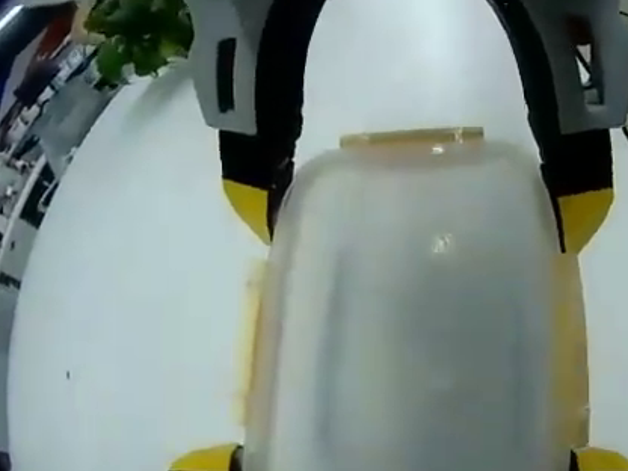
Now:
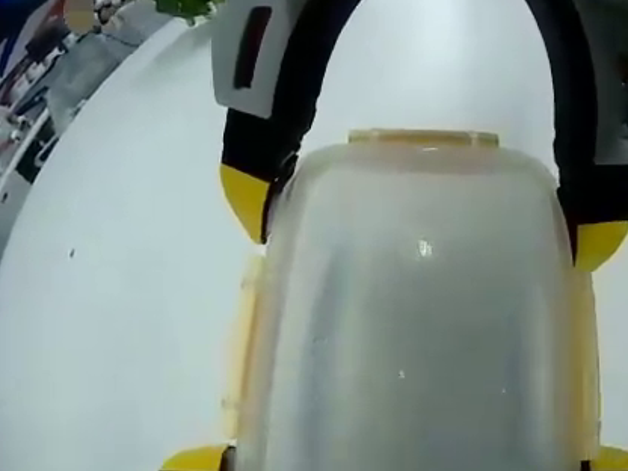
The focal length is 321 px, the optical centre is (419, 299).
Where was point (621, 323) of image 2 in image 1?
out of view
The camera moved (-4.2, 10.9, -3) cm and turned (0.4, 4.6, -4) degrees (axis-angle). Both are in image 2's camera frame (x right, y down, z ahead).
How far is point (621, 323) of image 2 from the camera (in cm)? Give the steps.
Match in image 1: out of view, so can't triangulate
Estimated depth: about 16.3 cm
